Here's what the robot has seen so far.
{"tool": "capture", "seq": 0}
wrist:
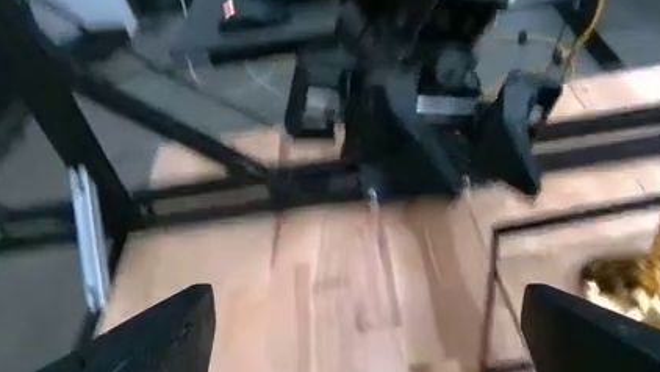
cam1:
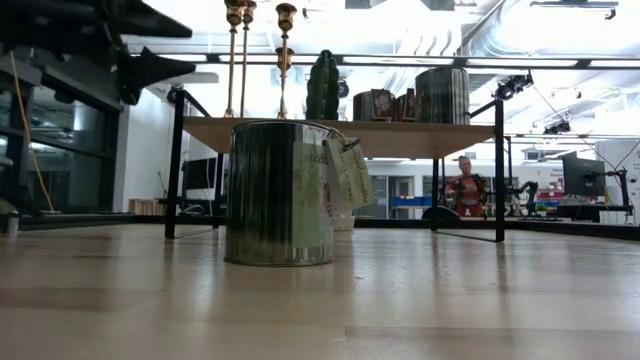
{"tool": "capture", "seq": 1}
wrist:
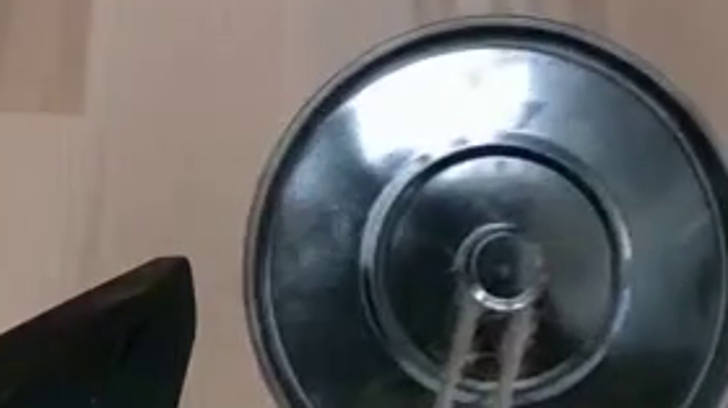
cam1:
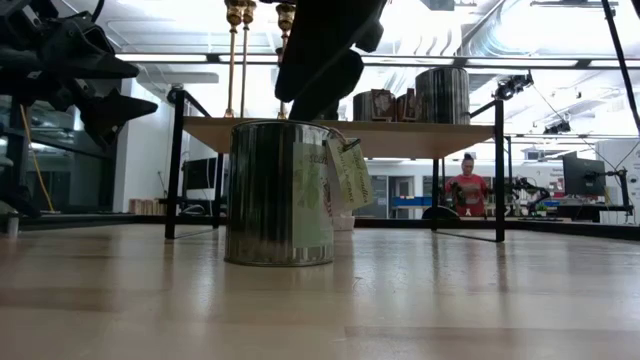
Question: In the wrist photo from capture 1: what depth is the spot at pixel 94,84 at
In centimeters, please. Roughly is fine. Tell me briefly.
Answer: Approximately 22 centimetres.

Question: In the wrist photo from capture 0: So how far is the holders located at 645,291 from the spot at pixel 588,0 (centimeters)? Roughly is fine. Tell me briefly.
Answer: The distance is about 262 centimetres.

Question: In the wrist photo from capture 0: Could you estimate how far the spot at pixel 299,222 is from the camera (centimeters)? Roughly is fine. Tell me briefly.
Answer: 60 centimetres, roughly.

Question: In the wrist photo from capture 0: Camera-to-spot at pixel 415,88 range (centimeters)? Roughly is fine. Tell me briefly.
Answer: Looks like 29 centimetres.

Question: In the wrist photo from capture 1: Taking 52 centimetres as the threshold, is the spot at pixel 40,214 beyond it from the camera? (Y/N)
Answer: N

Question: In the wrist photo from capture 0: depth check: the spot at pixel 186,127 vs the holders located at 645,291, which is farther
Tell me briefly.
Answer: The spot at pixel 186,127, by depth.

